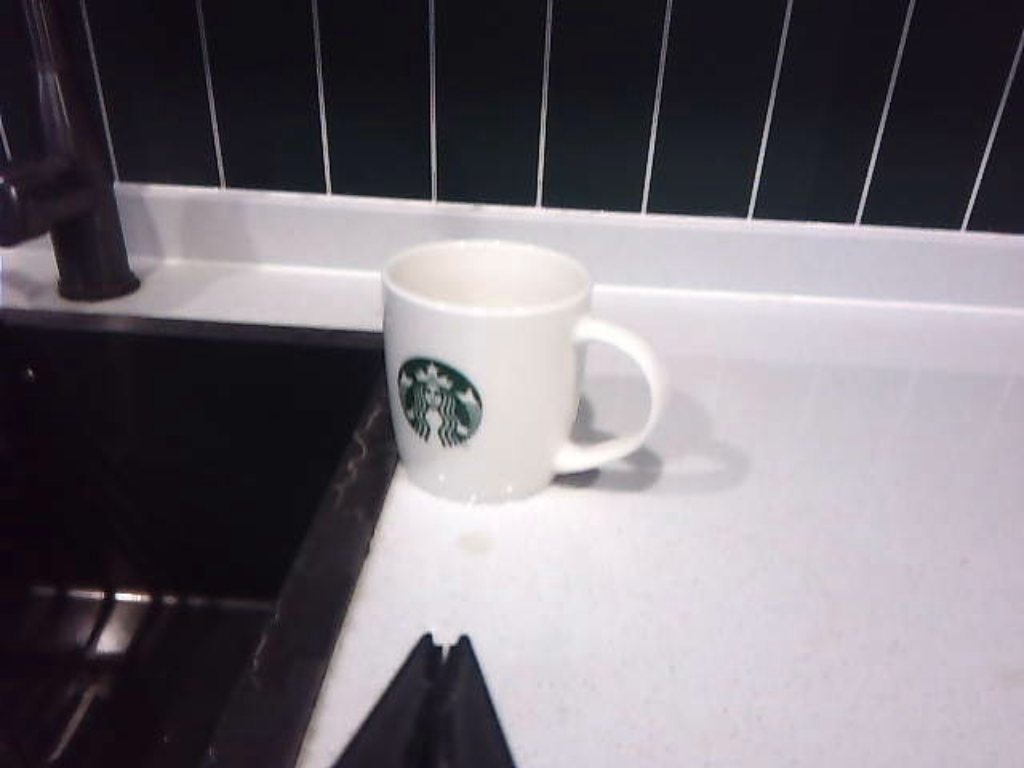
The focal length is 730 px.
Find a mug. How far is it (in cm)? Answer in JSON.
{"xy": [490, 370], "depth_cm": 27.2}
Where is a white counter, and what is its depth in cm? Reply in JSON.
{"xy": [770, 575], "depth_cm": 27.7}
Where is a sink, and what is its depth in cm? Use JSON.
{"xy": [162, 479], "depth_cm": 47.4}
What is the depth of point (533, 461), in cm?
30.1
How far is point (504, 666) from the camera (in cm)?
23.3
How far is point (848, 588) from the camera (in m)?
0.273
